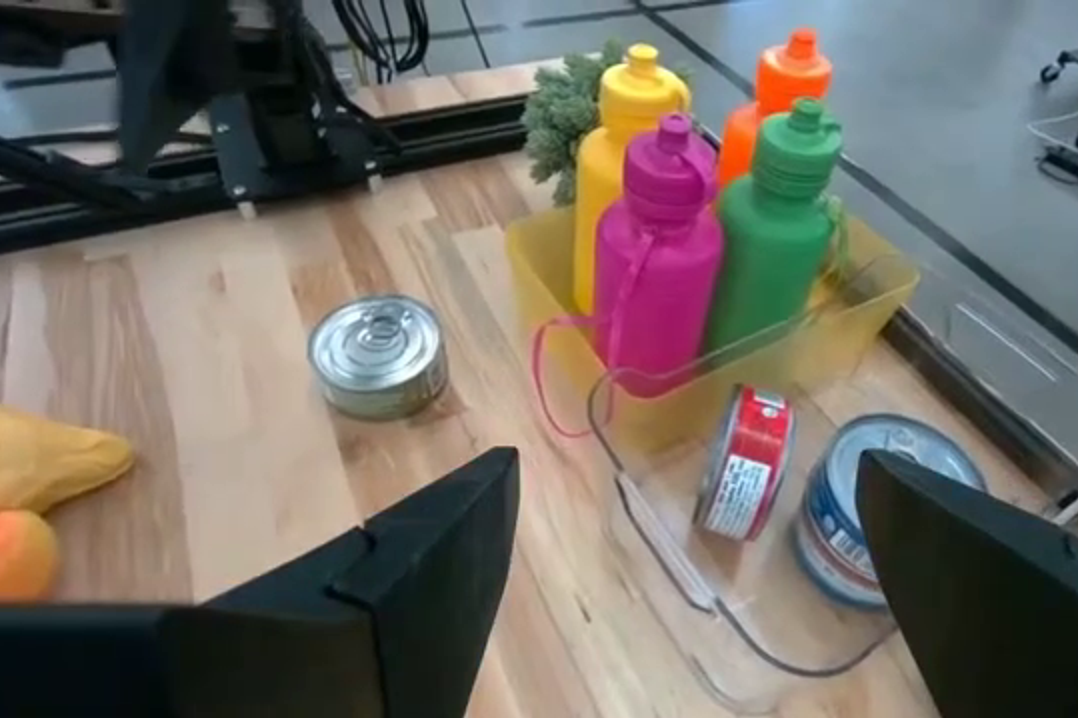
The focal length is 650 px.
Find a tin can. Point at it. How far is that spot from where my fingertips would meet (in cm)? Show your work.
Where the fingertips would meet: at (691, 474), depth ~ 10.9 cm
Tin can: at (377, 343), depth ~ 42.3 cm
Ahead = object depth - fingertip depth = 42.3 - 10.9 = 31.4 cm
Right of the fingertips ~ -17.4 cm
Down from the fingertips ~ -3.2 cm
Straight-line distance = sqrt(ahead**2 + right**2 + down**2) = sqrt(31.4**2 + (-17.4)**2 + (-3.2)**2) = 36.0 cm
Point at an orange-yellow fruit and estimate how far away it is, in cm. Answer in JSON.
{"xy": [21, 537], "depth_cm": 31.2}
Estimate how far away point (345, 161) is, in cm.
57.0
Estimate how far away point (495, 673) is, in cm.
32.9
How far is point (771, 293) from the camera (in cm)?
40.1
